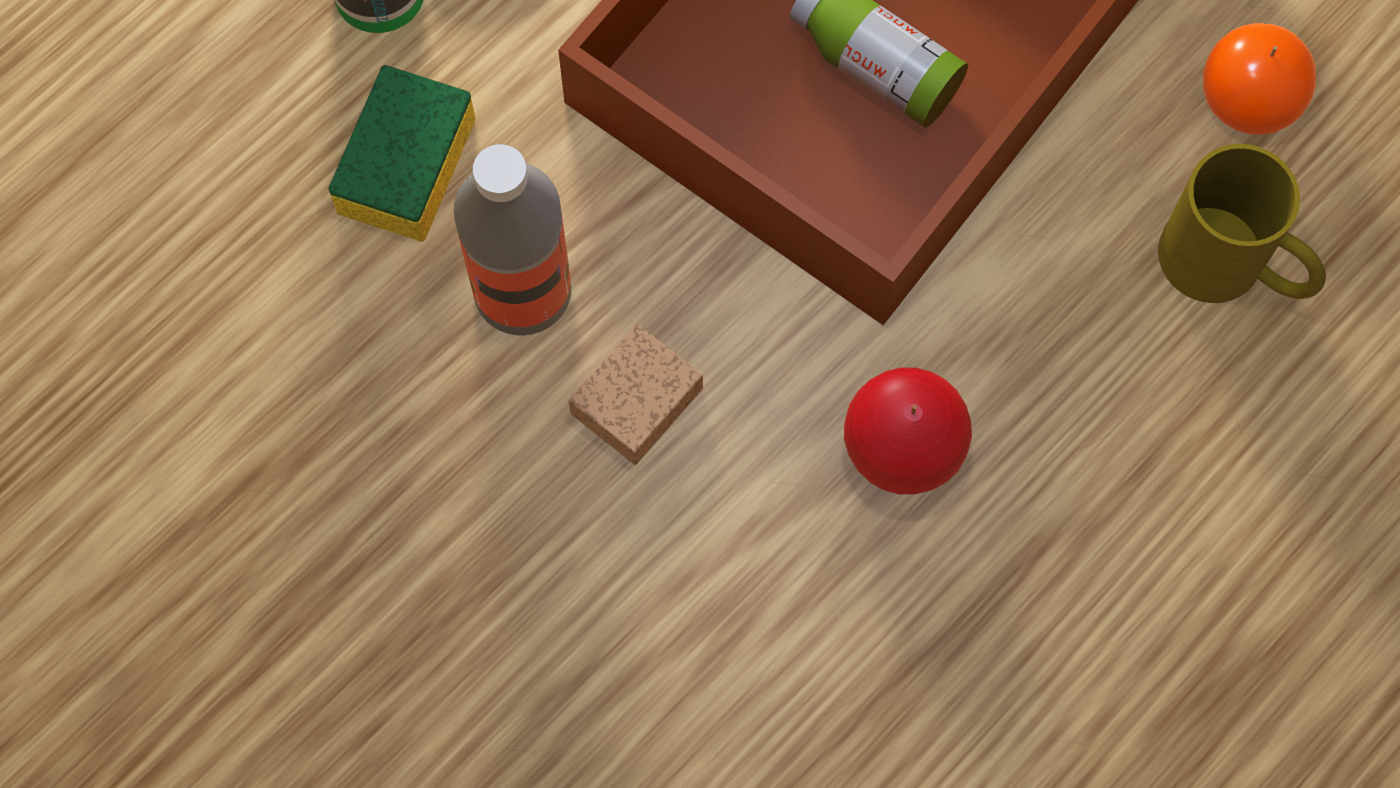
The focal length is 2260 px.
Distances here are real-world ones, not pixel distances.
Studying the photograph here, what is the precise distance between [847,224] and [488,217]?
272mm

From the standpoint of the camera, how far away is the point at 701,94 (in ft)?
4.908

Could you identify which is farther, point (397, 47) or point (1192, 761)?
point (397, 47)

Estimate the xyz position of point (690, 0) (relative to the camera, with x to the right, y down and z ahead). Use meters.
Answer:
(-0.006, -0.264, 1.519)

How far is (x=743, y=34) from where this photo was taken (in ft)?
4.956

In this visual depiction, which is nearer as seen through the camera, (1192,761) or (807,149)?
(1192,761)

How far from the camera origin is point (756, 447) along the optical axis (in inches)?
55.88

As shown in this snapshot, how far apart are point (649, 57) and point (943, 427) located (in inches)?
13.34

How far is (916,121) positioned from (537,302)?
279 mm

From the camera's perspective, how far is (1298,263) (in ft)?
4.795

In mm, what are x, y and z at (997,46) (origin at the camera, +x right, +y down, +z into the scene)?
(198, -232, 1508)

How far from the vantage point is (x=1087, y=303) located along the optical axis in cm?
145.2

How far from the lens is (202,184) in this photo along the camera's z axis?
1477 millimetres

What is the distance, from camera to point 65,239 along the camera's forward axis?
1.464 meters

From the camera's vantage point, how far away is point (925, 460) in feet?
4.435

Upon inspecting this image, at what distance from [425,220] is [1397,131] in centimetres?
64.1
